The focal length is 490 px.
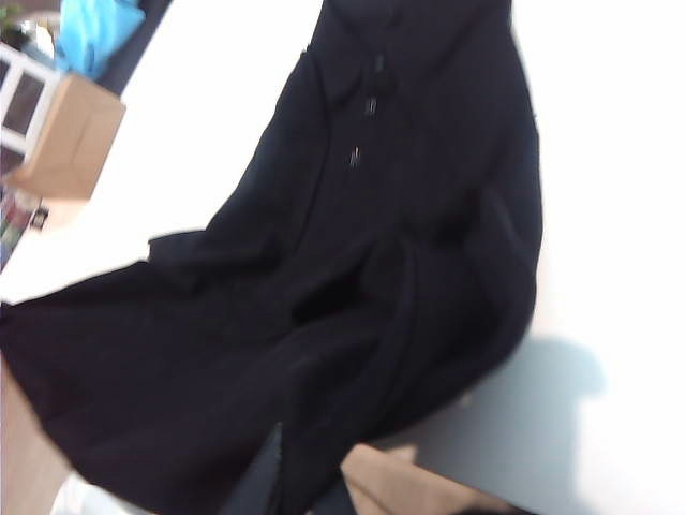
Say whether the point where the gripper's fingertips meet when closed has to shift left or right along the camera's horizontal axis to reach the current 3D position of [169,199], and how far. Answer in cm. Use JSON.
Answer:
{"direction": "left", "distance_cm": 21.4}

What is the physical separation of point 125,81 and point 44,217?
298mm

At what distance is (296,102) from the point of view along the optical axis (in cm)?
43.7

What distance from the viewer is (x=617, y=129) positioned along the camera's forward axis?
27.7cm

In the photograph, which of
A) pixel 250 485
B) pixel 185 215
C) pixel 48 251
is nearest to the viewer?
pixel 250 485

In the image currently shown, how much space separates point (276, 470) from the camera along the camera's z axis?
83 millimetres

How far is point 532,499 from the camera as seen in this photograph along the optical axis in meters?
0.25

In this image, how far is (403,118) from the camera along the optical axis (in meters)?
0.36

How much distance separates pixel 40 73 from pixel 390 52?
0.66m

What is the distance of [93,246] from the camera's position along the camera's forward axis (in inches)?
28.20

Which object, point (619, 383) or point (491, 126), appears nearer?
point (619, 383)

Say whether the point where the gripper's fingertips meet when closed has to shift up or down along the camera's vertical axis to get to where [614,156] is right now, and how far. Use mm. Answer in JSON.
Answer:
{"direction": "up", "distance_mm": 93}

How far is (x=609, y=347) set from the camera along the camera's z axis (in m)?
0.24

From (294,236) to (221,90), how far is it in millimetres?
311

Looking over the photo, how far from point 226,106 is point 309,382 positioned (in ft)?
1.40

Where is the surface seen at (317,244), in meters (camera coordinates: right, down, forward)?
(-0.024, -0.009, 0.373)

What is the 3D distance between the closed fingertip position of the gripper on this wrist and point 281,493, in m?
0.01

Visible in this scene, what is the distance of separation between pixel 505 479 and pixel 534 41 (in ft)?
0.91

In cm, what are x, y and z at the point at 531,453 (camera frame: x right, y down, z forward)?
(9.4, 10.2, 25.3)

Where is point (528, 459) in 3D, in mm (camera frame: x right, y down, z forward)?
(93, 105, 252)

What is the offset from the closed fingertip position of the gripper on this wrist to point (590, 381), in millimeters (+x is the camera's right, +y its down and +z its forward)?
(130, 26, 150)

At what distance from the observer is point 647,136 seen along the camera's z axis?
0.27 m

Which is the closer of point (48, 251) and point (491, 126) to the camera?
point (491, 126)

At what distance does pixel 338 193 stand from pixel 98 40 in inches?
26.82

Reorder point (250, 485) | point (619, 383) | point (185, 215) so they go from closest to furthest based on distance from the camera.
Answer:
point (250, 485)
point (619, 383)
point (185, 215)

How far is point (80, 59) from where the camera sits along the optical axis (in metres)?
0.83
